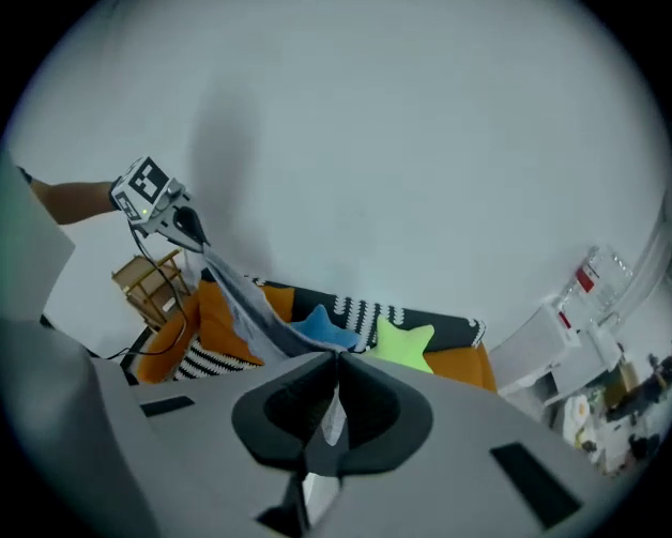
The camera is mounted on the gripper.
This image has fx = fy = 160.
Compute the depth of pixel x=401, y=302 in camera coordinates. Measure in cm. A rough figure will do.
72

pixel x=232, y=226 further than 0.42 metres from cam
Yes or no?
Yes.

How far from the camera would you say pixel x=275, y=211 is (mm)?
556

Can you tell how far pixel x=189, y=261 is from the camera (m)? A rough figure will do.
0.83

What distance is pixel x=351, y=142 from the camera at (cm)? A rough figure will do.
39

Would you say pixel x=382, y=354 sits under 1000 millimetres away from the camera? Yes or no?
Yes.

